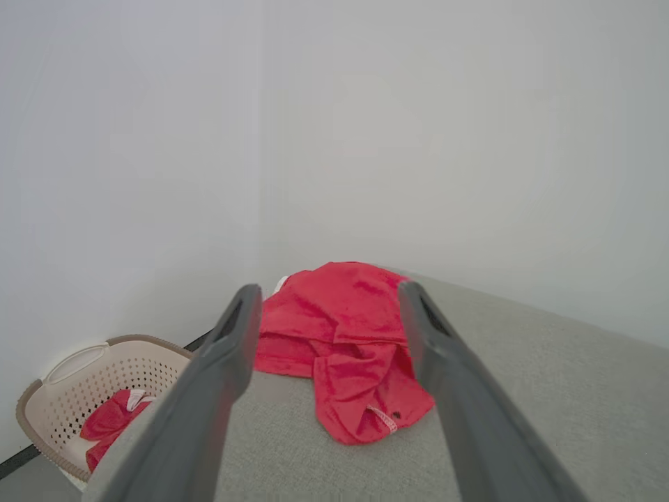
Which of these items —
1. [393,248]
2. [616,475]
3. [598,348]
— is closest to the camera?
[616,475]

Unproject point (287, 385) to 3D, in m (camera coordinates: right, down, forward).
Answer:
(-0.044, 0.127, 0.327)

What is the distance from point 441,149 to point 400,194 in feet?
0.380

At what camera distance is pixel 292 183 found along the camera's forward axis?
80.4 cm

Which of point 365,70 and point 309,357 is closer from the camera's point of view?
point 309,357

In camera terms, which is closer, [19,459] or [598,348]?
[598,348]

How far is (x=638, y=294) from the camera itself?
0.575m

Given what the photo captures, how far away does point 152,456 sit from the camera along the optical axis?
0.056 metres

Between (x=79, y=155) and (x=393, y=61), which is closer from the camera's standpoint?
(x=79, y=155)

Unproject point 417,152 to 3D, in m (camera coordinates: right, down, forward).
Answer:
(0.158, -0.189, 0.653)

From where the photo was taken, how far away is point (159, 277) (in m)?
0.715

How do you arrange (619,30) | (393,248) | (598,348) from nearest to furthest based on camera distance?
(598,348) < (619,30) < (393,248)

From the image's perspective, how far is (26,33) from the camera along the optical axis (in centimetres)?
41.2

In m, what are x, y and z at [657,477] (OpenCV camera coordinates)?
(0.248, 0.174, 0.252)

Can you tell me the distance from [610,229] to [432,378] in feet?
2.156

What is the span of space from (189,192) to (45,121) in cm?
27.3

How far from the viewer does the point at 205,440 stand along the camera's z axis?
0.063 meters

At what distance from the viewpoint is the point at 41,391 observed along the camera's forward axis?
0.546m

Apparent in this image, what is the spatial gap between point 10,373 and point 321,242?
0.603 meters

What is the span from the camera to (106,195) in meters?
0.570

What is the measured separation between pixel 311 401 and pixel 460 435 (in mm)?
267

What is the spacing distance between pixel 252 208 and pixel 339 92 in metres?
0.365

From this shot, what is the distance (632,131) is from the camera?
0.509 metres
